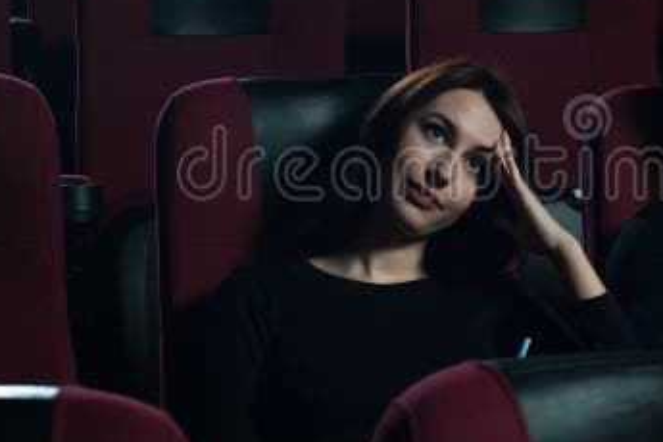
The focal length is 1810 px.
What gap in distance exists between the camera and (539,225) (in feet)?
6.68

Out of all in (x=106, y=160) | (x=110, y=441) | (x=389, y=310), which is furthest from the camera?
(x=106, y=160)

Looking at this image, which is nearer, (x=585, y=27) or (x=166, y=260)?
(x=166, y=260)

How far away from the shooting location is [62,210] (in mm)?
2144

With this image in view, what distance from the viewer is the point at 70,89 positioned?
3.51 m

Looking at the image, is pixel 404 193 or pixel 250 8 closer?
pixel 404 193

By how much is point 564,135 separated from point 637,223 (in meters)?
0.89

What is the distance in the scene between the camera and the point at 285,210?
2.10 m

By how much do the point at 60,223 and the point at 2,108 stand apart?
0.14 metres

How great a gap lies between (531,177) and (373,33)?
5.15ft

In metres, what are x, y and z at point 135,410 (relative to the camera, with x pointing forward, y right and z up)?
(1.14, -0.12, -0.12)

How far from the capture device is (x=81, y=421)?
113 cm

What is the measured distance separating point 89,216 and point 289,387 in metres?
0.46

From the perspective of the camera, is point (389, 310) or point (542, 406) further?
point (389, 310)

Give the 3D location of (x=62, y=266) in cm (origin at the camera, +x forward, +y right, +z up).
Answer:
(204, -30, -5)

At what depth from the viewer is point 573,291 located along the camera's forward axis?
6.58 feet

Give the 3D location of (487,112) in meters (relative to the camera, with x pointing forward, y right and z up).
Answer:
(2.03, 0.17, 0.12)

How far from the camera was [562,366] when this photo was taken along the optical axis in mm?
1181

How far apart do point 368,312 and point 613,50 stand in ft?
4.10

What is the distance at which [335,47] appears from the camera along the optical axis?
116 inches

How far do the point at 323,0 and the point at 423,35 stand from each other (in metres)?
0.17

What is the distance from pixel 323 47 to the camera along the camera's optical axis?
2940 mm

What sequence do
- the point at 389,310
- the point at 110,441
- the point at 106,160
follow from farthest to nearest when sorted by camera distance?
1. the point at 106,160
2. the point at 389,310
3. the point at 110,441
